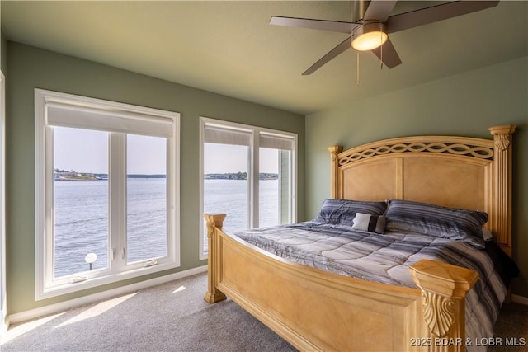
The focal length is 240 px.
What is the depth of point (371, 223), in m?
2.621
